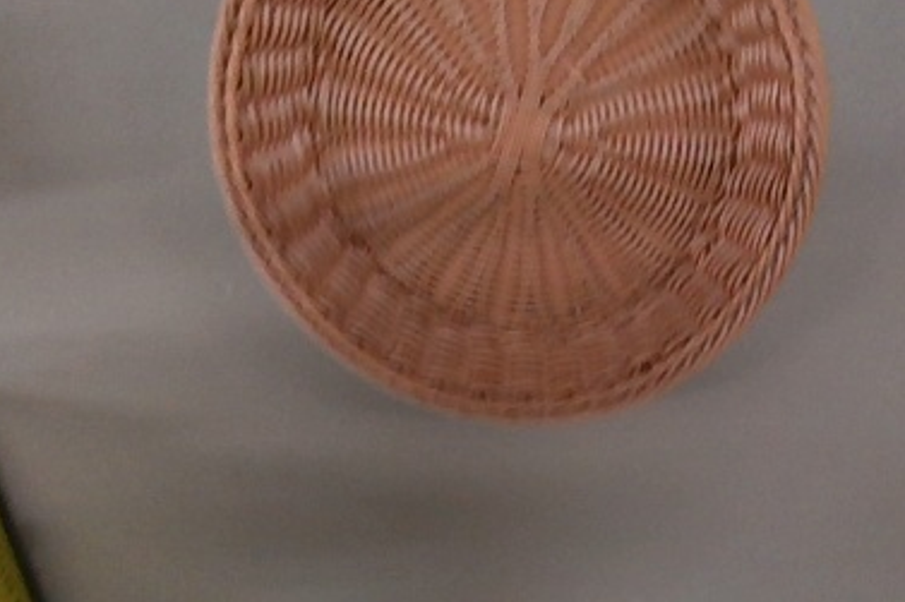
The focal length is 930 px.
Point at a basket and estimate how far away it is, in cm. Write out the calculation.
Position in the image: (522, 97)
Endpoints: (212, 127), (824, 127)
Size in pixels = 824 - 212 = 612 px
Real size: about 28.9 cm
Distance from the camera = focal length * real size / size in pixels = 930 * 28.9 / 612 = 43.9 cm
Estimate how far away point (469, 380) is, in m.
0.508
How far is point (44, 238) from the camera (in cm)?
51.2
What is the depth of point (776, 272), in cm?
47.0
